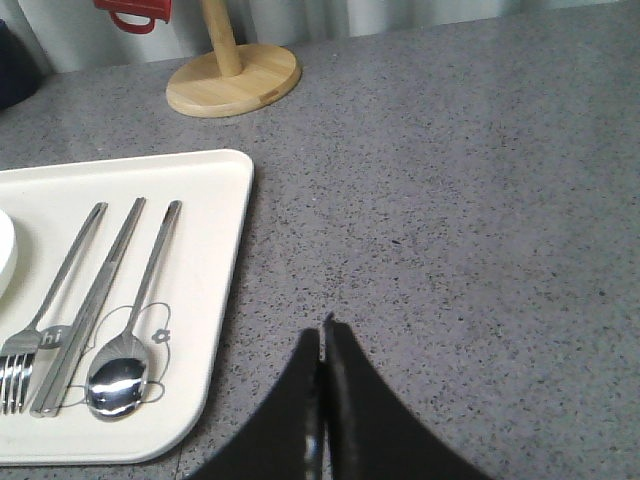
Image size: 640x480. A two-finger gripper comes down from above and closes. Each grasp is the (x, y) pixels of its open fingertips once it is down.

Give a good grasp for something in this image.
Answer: [[116, 324], [159, 322]]

